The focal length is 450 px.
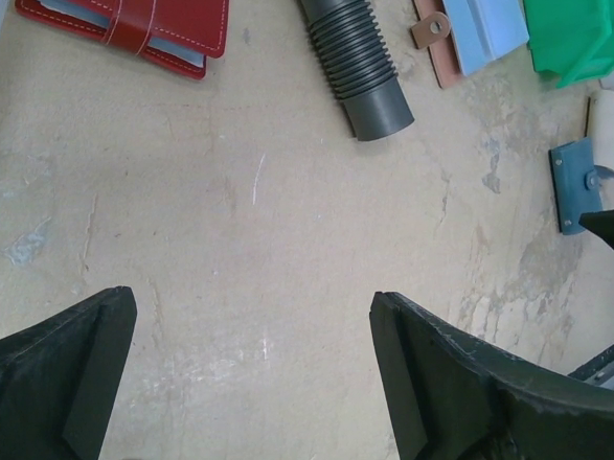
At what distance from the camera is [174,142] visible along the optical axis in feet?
0.89

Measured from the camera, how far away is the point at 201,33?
247 millimetres

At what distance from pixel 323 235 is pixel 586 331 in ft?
1.48

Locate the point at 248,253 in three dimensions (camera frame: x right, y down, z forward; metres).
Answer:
(-0.040, 0.016, 0.304)

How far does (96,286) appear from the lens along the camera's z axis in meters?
0.24

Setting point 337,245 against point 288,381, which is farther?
point 337,245

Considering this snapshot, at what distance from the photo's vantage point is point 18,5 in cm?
21.3

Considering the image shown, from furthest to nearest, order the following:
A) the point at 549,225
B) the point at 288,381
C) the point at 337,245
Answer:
the point at 549,225 > the point at 337,245 > the point at 288,381

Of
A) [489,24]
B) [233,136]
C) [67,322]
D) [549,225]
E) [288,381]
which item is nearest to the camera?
[67,322]

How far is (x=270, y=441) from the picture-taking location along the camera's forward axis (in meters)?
0.31

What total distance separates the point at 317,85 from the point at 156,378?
23.4 centimetres

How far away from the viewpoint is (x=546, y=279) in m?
0.54

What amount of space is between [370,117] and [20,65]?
22.3 centimetres

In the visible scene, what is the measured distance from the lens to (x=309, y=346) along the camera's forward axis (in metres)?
0.33

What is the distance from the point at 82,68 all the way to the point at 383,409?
1.097ft

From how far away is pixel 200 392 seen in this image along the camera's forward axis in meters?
0.28

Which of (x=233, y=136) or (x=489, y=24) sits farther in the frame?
(x=489, y=24)

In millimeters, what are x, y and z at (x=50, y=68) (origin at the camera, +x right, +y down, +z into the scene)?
(-138, -87, 230)

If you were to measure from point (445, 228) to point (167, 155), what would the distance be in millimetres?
271

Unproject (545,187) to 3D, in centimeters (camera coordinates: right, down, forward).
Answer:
(27.7, -5.0, 54.4)

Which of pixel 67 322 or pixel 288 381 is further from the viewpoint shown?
pixel 288 381

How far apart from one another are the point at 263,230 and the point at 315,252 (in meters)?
0.05

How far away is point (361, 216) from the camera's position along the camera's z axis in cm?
36.6
